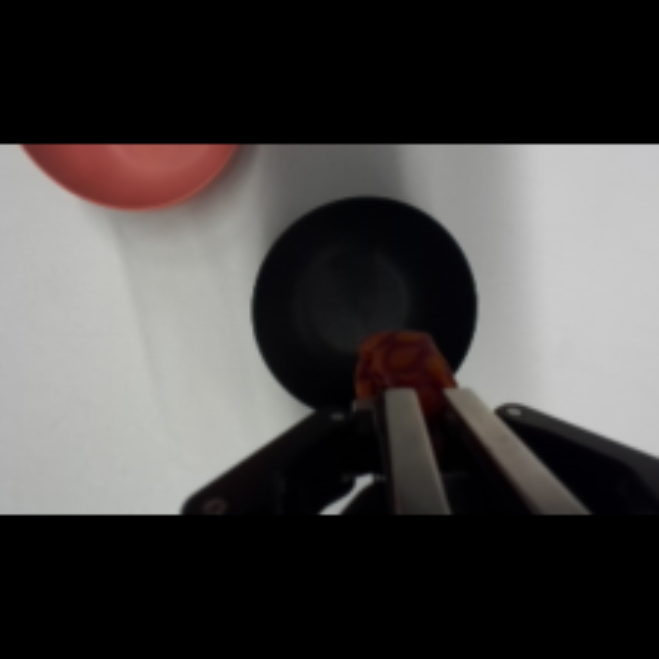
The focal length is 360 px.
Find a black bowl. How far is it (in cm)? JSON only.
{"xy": [351, 272], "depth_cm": 32.7}
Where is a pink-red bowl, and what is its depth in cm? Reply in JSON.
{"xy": [125, 177], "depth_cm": 30.6}
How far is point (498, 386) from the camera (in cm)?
35.6
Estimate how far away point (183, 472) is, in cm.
35.7
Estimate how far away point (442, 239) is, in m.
0.277
